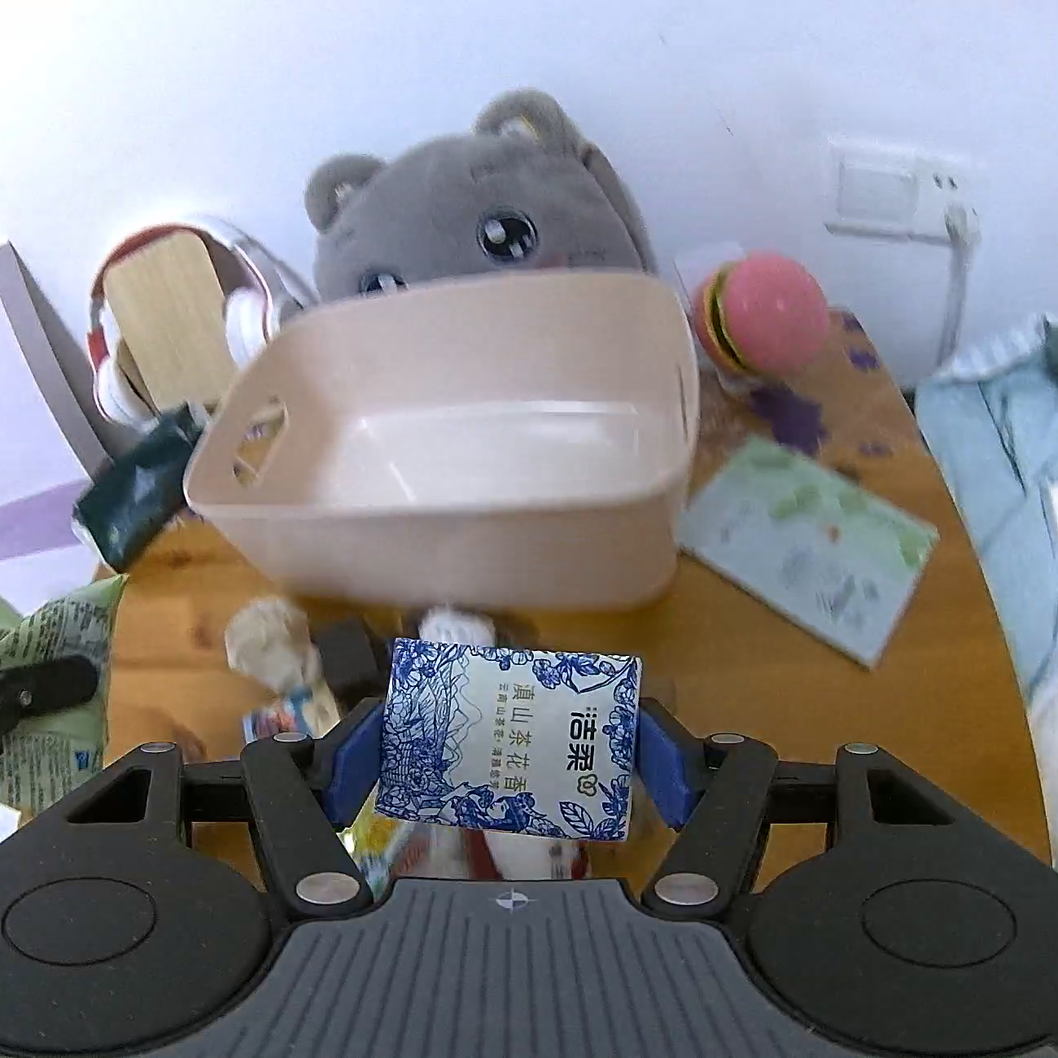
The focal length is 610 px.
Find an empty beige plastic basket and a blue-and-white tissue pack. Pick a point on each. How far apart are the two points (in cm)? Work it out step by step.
Empty beige plastic basket: at (450, 481), depth ~ 42.3 cm
Blue-and-white tissue pack: at (511, 737), depth ~ 11.6 cm
Difference in the image plane ~ 10.7 cm
Depth difference = 42.3 - 11.6 = 30.7 cm
Total distance = sqrt(difference in the image plane**2 + depth difference**2) = sqrt(10.7**2 + 30.7**2) = 32.5 cm
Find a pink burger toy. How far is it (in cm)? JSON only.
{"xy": [758, 314], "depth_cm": 36.0}
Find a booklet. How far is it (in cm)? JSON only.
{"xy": [807, 538], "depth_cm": 35.4}
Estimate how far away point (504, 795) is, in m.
0.11
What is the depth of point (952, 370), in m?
0.43
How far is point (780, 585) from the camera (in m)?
0.34
